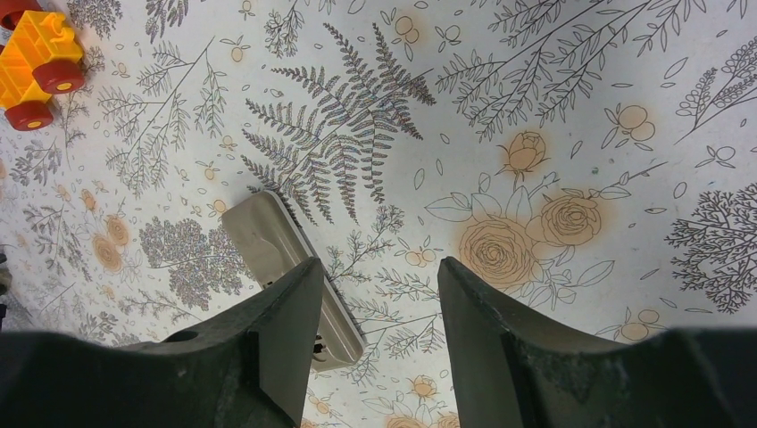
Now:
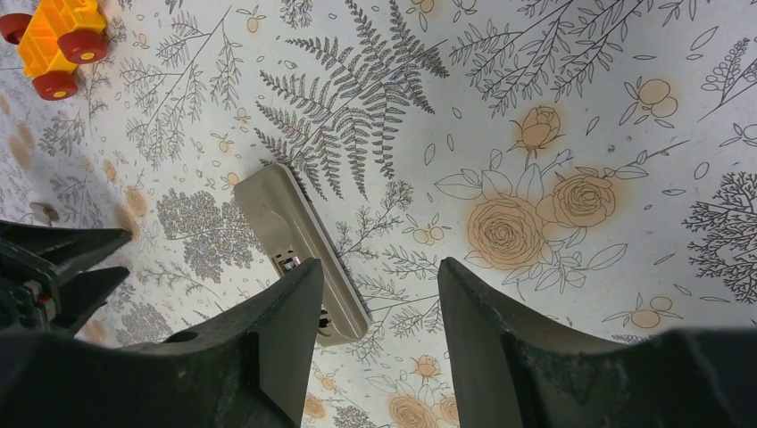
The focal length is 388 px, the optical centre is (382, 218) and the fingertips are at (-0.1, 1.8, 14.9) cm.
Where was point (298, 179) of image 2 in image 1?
[287, 205]
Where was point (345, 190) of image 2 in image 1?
[335, 215]
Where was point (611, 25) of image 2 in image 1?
[590, 55]
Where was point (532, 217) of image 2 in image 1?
[522, 237]
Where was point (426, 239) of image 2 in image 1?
[418, 261]
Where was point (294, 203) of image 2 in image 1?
[283, 229]
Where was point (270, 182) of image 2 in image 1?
[258, 208]
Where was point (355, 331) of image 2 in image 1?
[350, 354]
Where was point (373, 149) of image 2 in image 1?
[363, 174]
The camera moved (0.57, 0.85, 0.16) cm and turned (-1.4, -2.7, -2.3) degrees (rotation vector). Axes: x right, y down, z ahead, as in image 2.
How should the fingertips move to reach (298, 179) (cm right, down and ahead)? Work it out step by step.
Same point in image 1: (287, 205)
Lens distortion: small
With the camera's turn undone = (287, 205) rotated by (1.4, 2.7, 2.3) degrees = (307, 192)
Shift in y = 192 − 179 = 13 px
Pixels from centre = 192 − 218 = -26 px
Depth = (focal length × move down − pixels from centre × move ahead) / shift = (388 × 0.85 − (-26) × 0.16) / 13 = (329.8 − (-4.16)) / 13 = 333.96 / 13 = 25.7 cm
Right of the camera = (x − centre x) × depth / focal length = (298 − 382) × 25.7 / 388 = -5.6 cm
Down from the camera = (y − centre y) × depth / focal length = (179 − 218) × 25.7 / 388 = -2.6 cm
Offset = (right, down, depth) − fingertips = (-5.6, -2.6, 25.7) − (-0.1, 1.8, 14.9) = (-5.5, -4.4, 10.8) cm
Would the fingertips close on that exact spot? no
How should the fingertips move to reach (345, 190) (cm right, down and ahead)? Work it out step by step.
Same point in image 1: (335, 215)
Lens distortion: small
With the camera's turn undone = (335, 215) rotated by (1.4, 2.7, 2.3) degrees = (354, 204)
Shift in y = 204 − 190 = 14 px
Pixels from centre = 204 − 218 = -14 px
Depth = (focal length × move down − pixels from centre × move ahead) / shift = (388 × 0.85 − (-14) × 0.16) / 14 = (329.8 − (-2.24)) / 14 = 332.04 / 14 = 23.7 cm
Right of the camera = (x − centre x) × depth / focal length = (345 − 382) × 23.7 / 388 = -2.3 cm
Down from the camera = (y − centre y) × depth / focal length = (190 − 218) × 23.7 / 388 = -1.7 cm
Offset = (right, down, depth) − fingertips = (-2.3, -1.7, 23.7) − (-0.1, 1.8, 14.9) = (-2.2, -3.5, 8.8) cm
Would the fingertips close on that exact spot? no
